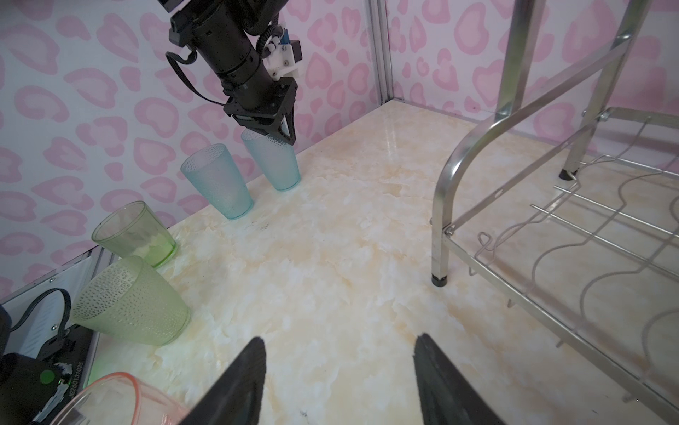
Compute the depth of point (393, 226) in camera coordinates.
13.3 in
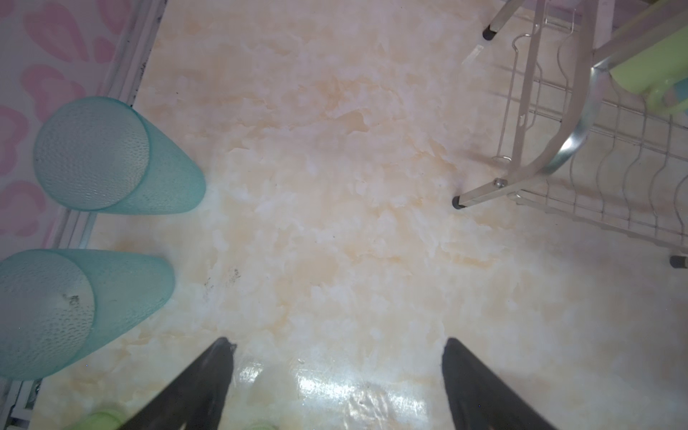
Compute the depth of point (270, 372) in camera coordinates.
10.7 in
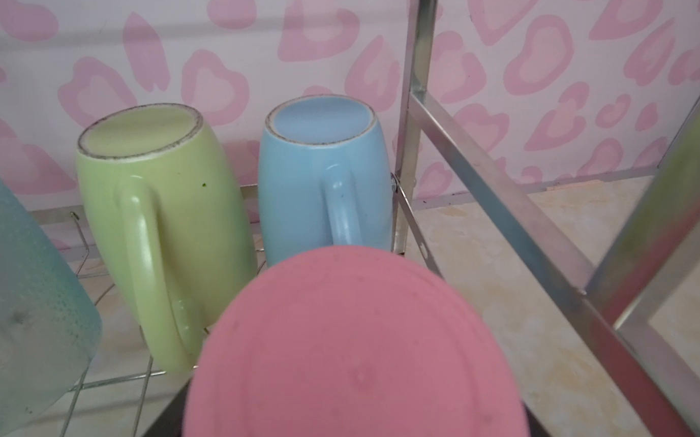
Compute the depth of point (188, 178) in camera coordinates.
6.2 in
